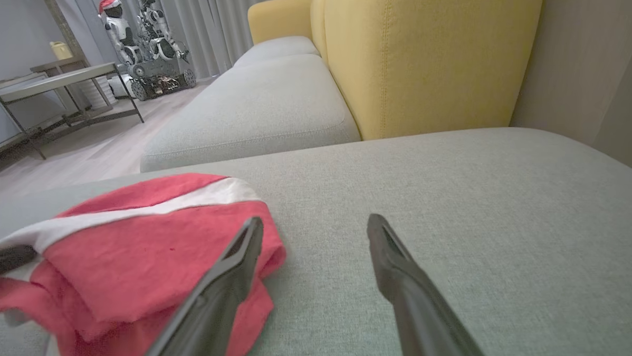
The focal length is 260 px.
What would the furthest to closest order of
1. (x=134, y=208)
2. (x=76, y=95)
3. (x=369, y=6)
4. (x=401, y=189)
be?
(x=76, y=95) > (x=369, y=6) > (x=401, y=189) > (x=134, y=208)

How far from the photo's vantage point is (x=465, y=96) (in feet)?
1.733

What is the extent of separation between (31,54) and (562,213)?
12.899 ft

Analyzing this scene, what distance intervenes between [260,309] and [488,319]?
0.513 feet

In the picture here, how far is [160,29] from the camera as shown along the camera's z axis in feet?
9.719

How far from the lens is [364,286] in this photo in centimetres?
19.6

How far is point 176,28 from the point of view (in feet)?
11.004

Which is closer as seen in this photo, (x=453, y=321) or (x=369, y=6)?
(x=453, y=321)

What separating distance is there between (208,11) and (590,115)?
12.798 ft

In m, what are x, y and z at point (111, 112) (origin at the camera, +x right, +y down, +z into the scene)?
(-2.150, -0.688, 2.703)

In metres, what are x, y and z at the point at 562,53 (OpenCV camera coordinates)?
(0.425, -0.216, 0.453)

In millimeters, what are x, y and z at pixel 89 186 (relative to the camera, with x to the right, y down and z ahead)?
(-399, 14, 439)

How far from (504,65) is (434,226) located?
1.448 ft

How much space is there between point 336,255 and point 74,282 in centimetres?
18.1

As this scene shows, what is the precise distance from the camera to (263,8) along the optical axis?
2616 mm

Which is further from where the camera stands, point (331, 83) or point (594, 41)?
point (331, 83)

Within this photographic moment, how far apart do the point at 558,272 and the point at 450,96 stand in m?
0.419

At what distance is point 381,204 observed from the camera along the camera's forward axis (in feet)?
0.902

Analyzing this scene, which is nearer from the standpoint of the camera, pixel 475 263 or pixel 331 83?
pixel 475 263

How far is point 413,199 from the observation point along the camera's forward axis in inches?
10.94

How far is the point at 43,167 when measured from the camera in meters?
1.644

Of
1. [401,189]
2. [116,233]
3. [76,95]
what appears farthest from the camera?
[76,95]

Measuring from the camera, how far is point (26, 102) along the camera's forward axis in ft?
6.455
